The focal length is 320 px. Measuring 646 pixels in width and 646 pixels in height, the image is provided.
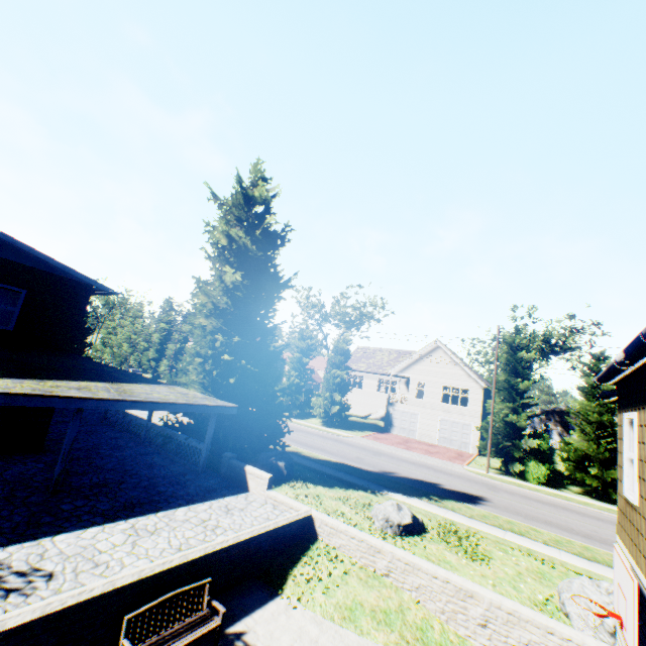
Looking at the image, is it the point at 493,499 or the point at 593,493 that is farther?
the point at 593,493

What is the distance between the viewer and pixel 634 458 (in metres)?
5.79

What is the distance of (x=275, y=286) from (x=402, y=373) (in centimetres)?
2604

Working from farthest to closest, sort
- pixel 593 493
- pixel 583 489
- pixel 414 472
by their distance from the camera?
pixel 583 489, pixel 593 493, pixel 414 472

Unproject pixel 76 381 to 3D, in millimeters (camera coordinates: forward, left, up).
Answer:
(10656, 8142, -1915)

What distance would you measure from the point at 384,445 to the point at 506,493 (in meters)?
11.5

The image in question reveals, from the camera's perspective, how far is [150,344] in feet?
197

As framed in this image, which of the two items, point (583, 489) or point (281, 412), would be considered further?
point (583, 489)

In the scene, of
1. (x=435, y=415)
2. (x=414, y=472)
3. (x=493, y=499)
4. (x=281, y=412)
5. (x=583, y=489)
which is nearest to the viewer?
(x=281, y=412)

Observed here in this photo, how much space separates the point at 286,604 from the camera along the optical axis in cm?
821

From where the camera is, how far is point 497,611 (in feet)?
25.3

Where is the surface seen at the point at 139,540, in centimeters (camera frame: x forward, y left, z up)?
(805, 456, -542)

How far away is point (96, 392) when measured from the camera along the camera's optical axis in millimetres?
10320

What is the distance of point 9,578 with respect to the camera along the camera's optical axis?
6.07 m

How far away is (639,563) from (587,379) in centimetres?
2494

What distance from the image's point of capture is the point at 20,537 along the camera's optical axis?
24.1 ft

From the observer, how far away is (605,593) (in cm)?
859

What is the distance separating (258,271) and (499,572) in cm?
1462

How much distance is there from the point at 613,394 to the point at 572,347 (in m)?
44.3

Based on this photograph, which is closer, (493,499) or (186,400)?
(186,400)

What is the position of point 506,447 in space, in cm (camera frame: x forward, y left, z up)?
(2686, -1523, -1037)

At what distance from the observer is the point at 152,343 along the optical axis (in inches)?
2355

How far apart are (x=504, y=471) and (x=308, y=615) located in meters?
25.0
